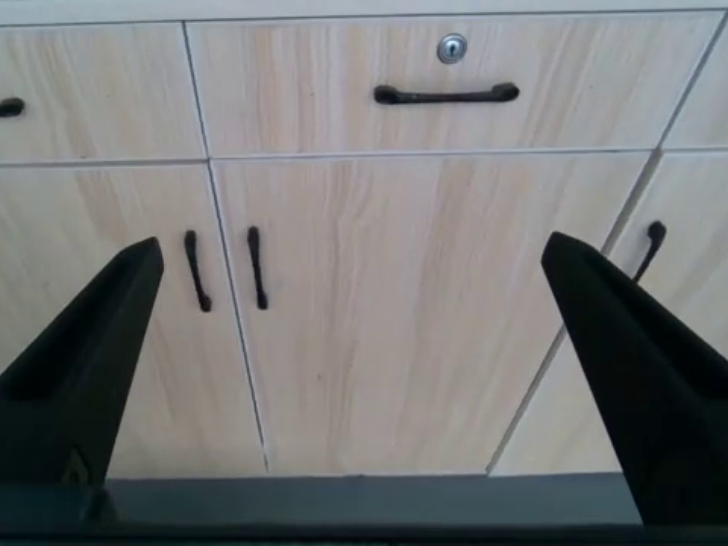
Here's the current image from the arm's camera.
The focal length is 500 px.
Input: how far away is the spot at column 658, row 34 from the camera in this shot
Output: Approx. 0.426 metres.
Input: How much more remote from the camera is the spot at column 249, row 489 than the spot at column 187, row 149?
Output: Approx. 0.543 metres.
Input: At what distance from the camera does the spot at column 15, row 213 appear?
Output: Approx. 0.479 metres.
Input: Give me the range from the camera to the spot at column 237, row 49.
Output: Approx. 0.394 metres.
